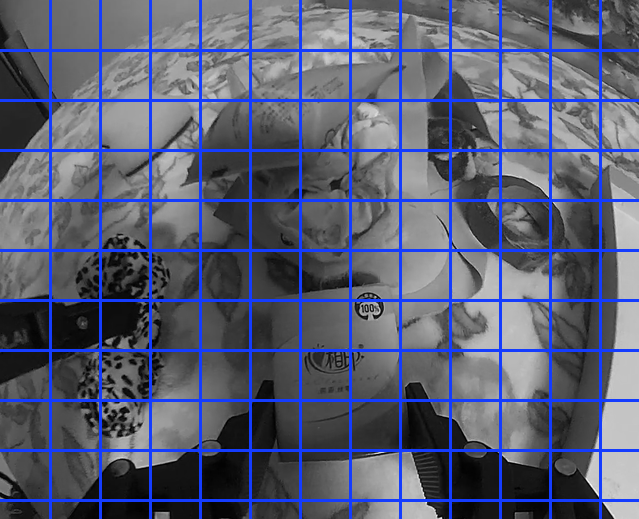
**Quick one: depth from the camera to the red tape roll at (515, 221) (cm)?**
15.8 centimeters

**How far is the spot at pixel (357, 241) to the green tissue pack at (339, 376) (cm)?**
5.1 centimeters

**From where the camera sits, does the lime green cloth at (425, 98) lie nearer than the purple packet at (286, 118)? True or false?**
false

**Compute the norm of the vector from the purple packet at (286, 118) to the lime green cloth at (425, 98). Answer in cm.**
7.1 centimeters

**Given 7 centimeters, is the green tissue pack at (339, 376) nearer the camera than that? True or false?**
false

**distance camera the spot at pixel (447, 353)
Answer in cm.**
13.1 centimeters

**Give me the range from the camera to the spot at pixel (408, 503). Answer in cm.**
10.1 centimeters

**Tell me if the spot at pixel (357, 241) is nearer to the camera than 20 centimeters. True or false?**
true

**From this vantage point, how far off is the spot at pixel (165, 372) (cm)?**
14.5 centimeters

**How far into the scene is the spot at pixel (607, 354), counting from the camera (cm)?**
9.2 centimeters

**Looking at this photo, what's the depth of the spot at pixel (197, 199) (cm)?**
20.0 centimeters

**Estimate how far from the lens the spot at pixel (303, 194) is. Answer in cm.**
12.0 centimeters

